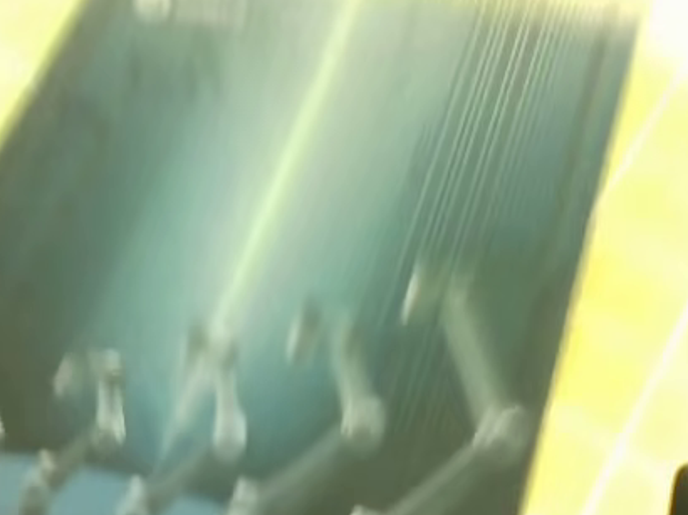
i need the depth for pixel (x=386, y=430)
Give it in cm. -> 33.7cm
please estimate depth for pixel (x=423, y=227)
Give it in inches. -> 14.8in
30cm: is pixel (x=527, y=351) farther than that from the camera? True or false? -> true
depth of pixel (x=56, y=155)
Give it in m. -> 0.365m
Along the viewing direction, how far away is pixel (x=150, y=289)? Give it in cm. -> 34.6cm
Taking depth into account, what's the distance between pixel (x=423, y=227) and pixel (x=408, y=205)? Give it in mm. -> 10mm
